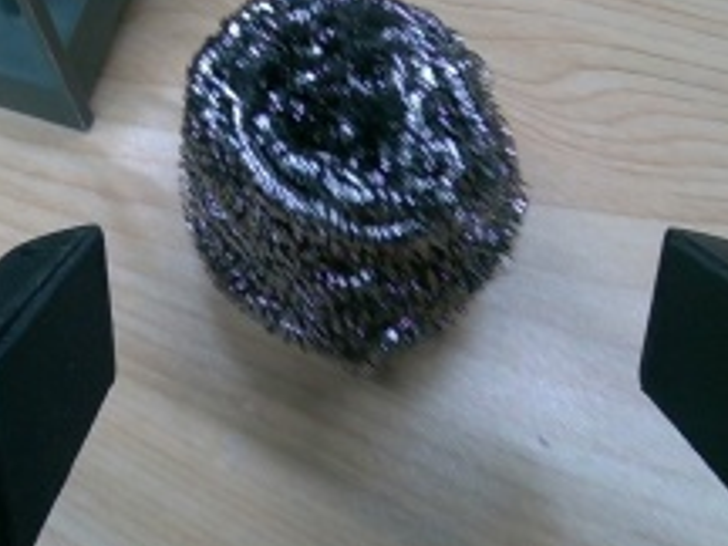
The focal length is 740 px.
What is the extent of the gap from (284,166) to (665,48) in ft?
0.374

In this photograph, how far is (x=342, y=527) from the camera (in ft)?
0.417

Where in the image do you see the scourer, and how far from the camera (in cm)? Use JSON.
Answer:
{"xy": [352, 170], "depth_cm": 10.4}

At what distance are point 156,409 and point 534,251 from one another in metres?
0.080

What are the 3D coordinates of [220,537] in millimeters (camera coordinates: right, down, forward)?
(-25, 45, 126)

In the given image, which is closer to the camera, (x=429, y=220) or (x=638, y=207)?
(x=429, y=220)

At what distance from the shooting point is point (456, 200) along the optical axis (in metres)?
0.105

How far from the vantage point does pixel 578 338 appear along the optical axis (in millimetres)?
142

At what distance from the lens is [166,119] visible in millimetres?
161

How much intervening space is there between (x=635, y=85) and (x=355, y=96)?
0.287 feet

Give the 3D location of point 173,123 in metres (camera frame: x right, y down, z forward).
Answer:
(-0.043, -0.034, 0.160)

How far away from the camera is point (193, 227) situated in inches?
5.01

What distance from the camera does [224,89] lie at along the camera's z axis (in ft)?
0.350

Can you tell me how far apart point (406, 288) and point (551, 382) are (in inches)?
1.71

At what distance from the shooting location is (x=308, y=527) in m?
0.127

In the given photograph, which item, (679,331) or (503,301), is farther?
(503,301)

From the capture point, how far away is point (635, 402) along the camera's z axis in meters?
0.138

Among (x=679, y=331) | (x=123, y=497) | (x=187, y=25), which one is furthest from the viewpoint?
(x=187, y=25)
